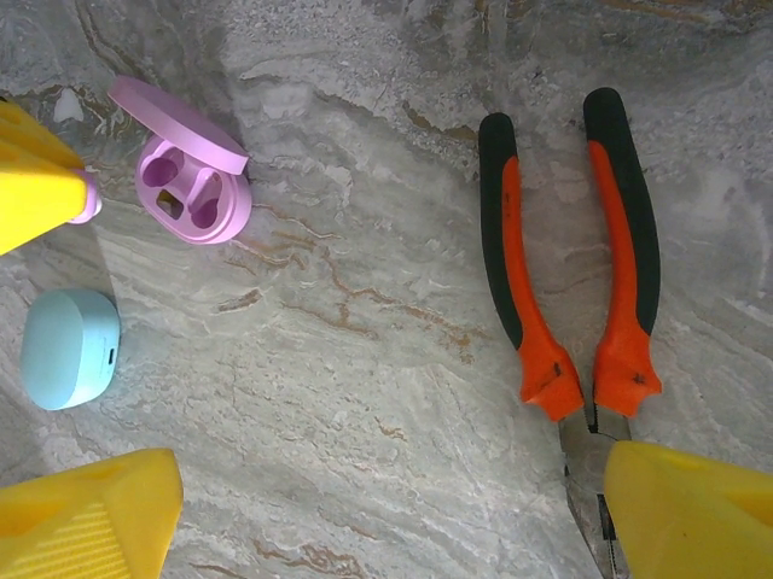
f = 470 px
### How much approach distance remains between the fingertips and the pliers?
roughly 5.1 centimetres

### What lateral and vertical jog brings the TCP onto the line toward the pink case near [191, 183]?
left 8.5 centimetres / up 2.7 centimetres

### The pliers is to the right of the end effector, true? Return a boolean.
true

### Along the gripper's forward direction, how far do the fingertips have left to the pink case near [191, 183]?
roughly 13.4 centimetres

